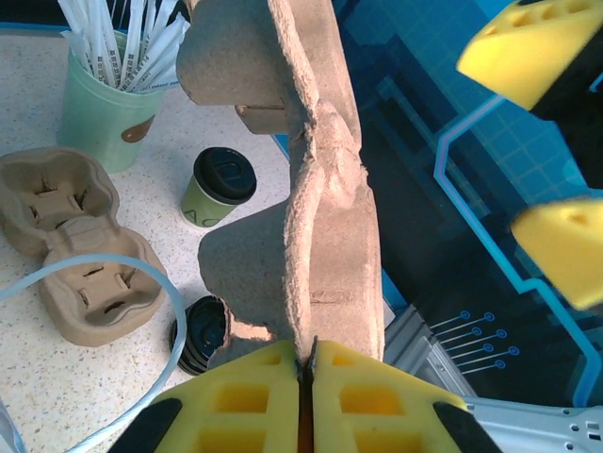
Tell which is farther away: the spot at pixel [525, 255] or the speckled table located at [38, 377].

the spot at pixel [525, 255]

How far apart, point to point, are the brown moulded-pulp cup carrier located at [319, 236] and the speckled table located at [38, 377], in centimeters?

~38.2 centimeters

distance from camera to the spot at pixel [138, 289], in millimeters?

~411 millimeters

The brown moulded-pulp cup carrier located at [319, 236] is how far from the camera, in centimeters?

~15.2 centimeters

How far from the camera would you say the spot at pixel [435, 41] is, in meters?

~0.582 meters

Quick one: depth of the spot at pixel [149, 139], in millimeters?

~590 millimeters

